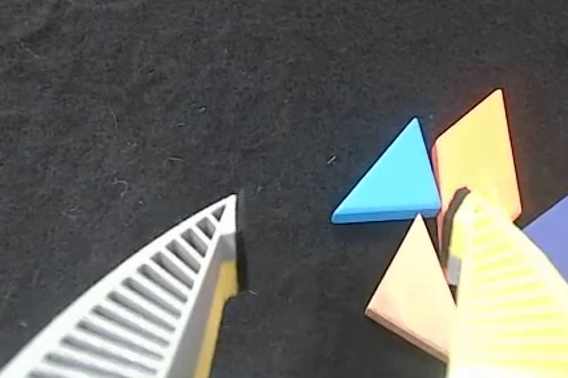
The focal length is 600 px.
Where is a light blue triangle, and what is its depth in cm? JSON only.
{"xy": [391, 184], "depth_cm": 18.9}
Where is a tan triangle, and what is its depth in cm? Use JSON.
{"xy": [415, 288], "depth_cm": 17.4}
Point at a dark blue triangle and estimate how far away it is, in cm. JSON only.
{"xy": [556, 242], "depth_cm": 18.5}
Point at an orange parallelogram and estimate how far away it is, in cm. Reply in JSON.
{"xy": [482, 155], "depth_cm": 19.7}
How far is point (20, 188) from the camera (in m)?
0.19
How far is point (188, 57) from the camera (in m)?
0.22
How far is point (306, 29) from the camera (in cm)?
23.1
